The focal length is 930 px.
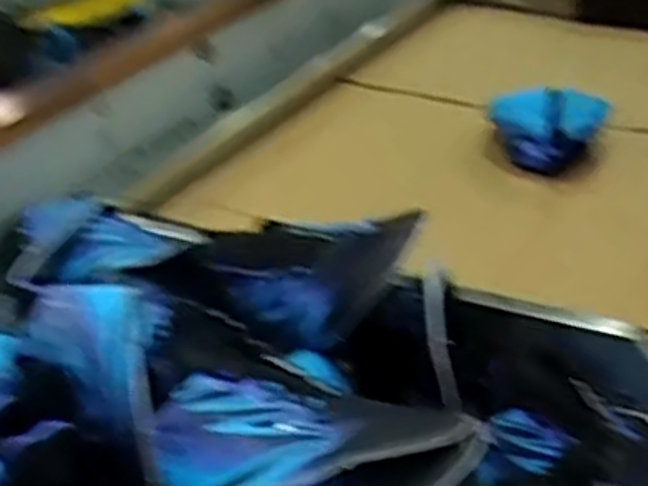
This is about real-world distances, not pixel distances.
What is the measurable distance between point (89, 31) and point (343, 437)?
2379mm

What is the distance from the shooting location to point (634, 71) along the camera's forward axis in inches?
59.40

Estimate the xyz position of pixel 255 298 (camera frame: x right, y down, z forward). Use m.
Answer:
(-0.052, 0.044, 0.742)

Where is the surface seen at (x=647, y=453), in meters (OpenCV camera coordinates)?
(0.253, 0.164, 0.694)

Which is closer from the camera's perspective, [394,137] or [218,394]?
[218,394]

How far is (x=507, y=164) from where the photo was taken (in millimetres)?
1105

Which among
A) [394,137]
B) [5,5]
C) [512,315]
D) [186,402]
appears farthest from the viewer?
[5,5]

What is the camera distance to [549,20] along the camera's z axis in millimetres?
1580

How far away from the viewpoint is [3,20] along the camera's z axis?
8.596 ft

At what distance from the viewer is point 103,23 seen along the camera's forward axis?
110.03 inches

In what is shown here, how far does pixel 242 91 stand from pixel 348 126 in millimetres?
299

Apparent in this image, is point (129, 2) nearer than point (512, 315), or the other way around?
point (512, 315)

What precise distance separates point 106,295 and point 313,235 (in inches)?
7.39

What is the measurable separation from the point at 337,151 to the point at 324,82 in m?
0.125

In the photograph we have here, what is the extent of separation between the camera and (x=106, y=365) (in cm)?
60.1

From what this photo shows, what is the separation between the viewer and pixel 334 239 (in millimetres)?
749

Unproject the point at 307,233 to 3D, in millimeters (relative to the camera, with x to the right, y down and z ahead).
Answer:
(-11, -6, 757)

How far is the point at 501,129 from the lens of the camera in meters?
1.097

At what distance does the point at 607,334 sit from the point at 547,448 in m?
0.131

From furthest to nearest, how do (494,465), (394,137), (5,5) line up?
(5,5), (394,137), (494,465)

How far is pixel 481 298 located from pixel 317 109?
75.8 centimetres

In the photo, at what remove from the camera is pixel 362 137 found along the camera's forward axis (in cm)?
146.0
